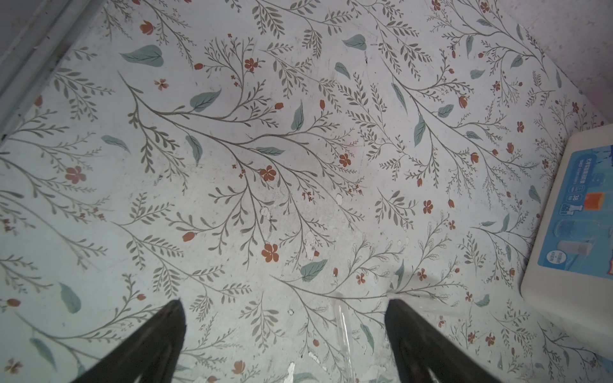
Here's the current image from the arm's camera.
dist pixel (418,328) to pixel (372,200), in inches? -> 7.5 inches
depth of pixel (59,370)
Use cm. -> 17.1 centimetres
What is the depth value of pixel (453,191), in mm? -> 286 millimetres
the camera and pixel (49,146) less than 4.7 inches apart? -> no
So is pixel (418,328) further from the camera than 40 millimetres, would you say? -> yes
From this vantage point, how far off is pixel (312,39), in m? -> 0.242 metres
